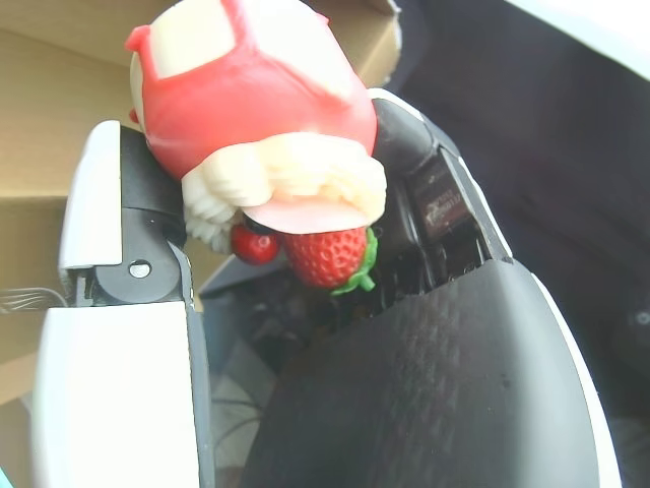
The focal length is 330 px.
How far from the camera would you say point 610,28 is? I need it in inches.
10.5 inches
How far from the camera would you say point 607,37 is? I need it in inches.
10.7 inches
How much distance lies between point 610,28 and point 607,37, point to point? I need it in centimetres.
0.7 centimetres
